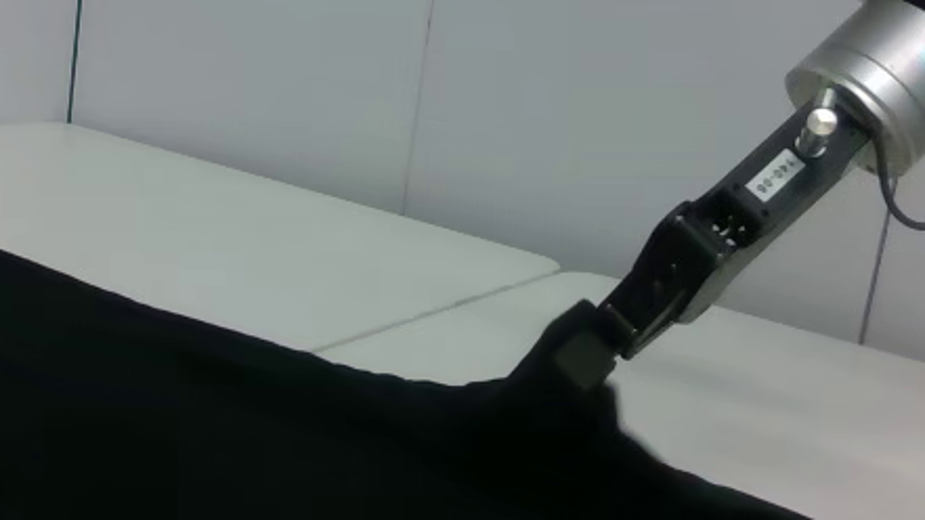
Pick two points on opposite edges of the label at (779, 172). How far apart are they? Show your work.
Real size: about 2.4 cm
Edges: (755, 195), (796, 156)
Size in pixels = sqrt((796 - 755)^2 + (195 - 156)^2) = 57 px
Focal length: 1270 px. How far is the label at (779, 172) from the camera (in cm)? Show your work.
Depth = focal length * real size / size in pixels = 1270 * 2.4 / 57 = 53.5 cm
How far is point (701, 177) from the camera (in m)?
0.947
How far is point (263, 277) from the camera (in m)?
0.830
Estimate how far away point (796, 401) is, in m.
0.730
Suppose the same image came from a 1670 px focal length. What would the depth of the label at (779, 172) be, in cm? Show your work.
Depth = focal length * real size / size in pixels = 1670 * 2.4 / 57 = 70.3 cm
